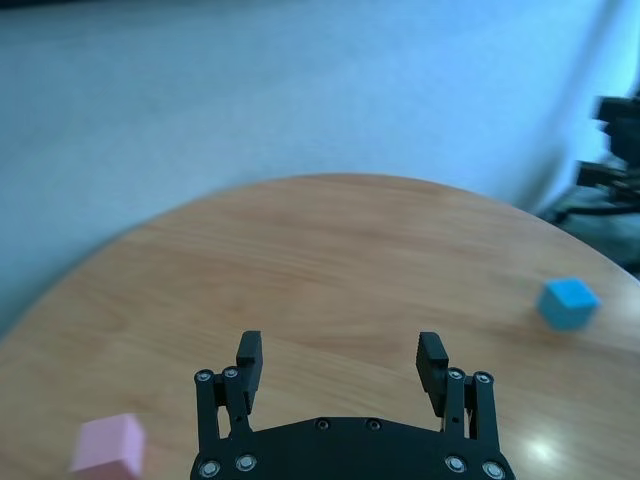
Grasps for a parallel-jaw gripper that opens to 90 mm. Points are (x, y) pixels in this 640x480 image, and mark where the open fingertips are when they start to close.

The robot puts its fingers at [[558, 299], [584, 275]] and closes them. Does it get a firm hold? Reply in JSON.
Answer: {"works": false, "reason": "finger_hits_object"}

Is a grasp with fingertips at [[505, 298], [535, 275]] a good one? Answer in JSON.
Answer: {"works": false, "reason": "misses"}

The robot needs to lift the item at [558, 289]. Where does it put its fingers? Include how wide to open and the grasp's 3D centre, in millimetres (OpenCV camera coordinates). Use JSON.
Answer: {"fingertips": [[539, 282], [591, 345]], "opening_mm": 73, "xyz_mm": [213, 58, 335]}

